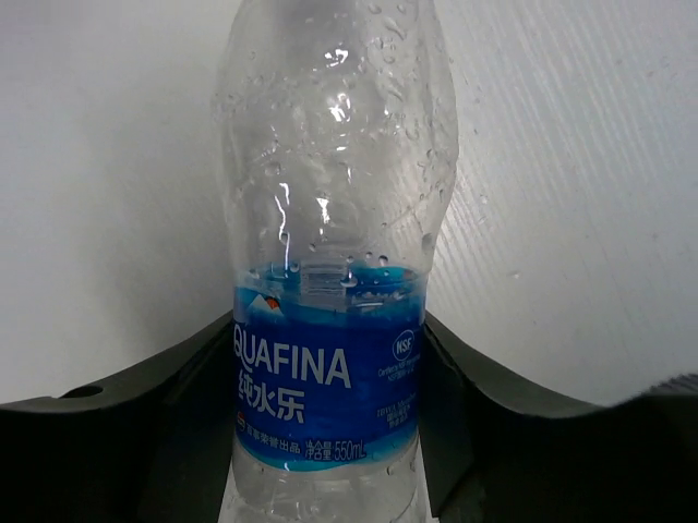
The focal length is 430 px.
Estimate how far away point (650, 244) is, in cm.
18.5
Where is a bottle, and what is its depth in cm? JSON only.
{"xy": [335, 100], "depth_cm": 15.4}
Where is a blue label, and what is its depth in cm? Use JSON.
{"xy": [328, 376], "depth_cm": 10.0}
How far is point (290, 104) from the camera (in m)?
0.154
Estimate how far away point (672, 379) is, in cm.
19.5
